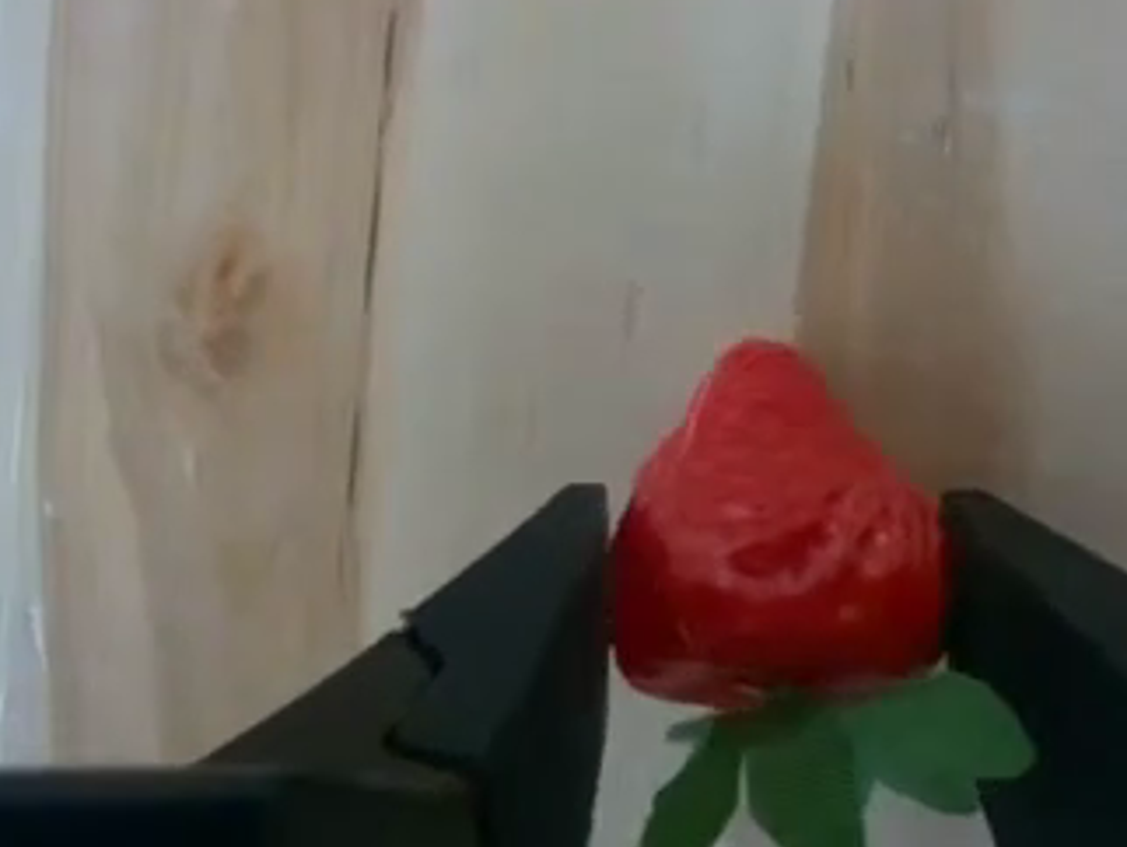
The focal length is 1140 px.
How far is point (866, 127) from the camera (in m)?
0.12
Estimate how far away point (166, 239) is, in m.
0.13
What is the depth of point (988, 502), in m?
0.10
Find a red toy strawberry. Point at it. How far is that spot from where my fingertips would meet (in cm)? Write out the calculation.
Where the fingertips would meet: at (772, 537), depth ≈ 11.0 cm
Red toy strawberry: at (778, 551), depth ≈ 9.2 cm
Ahead = object depth - fingertip depth = 9.2 - 11.0 = -1.8 cm
Right of the fingertips ≈ -0.1 cm
Down from the fingertips ≈ -0.2 cm
Total distance = sqrt(ahead^2 + right^2 + down^2) = sqrt((-1.8)^2 + (-0.1)^2 + (-0.2)^2) = 1.8 cm
